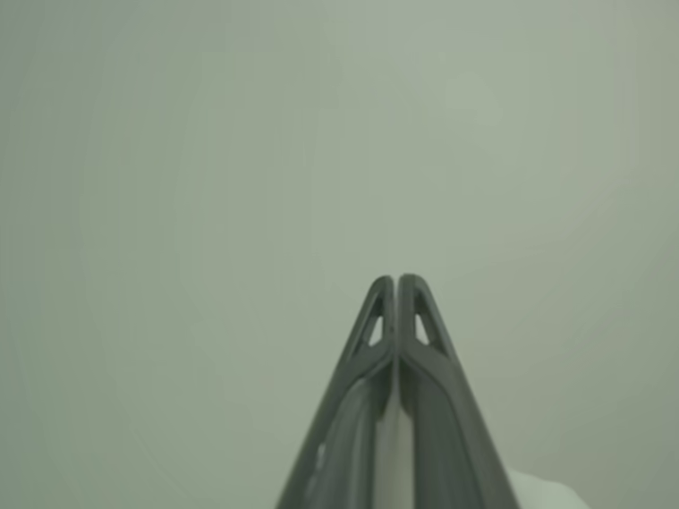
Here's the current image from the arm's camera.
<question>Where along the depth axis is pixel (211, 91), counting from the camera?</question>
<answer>36.5 centimeters.</answer>
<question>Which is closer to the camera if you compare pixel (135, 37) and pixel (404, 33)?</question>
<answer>Pixel (135, 37).</answer>
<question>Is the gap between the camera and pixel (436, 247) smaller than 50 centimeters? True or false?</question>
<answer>True.</answer>
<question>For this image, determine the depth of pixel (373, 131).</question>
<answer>39.7 centimeters.</answer>
